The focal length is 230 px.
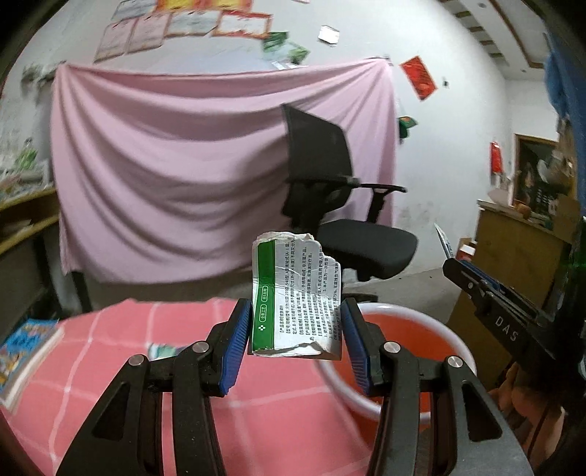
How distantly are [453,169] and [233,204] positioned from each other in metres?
1.786

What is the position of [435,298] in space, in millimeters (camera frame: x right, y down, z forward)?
(995, 358, 1330)

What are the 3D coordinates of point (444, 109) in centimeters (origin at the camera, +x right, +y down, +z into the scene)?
(123.1, -112.5, 126.5)

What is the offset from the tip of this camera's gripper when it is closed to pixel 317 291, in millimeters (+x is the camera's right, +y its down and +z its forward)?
(13, -11, -11)

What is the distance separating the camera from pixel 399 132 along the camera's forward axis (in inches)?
44.27

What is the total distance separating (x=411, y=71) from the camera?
1.061 metres

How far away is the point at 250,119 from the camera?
0.853m

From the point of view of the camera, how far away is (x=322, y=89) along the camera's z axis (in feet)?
3.010

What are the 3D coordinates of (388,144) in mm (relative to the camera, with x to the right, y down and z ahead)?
(539, -588, 1107)

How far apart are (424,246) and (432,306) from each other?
0.567 metres

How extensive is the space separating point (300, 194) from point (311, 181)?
0.108 metres

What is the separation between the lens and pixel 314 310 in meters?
0.112

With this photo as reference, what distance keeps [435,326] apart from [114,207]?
113.3 cm

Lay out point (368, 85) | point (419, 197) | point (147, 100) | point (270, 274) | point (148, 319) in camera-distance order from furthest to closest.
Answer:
point (419, 197), point (368, 85), point (147, 100), point (148, 319), point (270, 274)

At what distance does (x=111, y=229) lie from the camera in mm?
727

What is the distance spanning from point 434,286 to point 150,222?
186.9 centimetres

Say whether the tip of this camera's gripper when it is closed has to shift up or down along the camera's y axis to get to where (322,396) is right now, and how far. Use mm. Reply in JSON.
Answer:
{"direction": "down", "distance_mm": 128}

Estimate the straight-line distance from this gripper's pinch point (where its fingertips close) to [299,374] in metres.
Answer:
0.153

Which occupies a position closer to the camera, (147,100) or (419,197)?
(147,100)

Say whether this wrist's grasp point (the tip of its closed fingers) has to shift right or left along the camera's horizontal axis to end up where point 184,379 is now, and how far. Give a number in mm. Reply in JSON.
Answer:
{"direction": "left", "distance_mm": 35}

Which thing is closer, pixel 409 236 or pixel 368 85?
pixel 409 236

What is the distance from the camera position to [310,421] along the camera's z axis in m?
0.171

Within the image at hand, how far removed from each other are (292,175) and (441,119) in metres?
1.521

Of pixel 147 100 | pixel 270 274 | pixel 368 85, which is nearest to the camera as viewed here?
pixel 270 274

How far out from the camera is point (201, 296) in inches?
41.60

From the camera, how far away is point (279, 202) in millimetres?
1020

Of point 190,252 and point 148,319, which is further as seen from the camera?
point 190,252
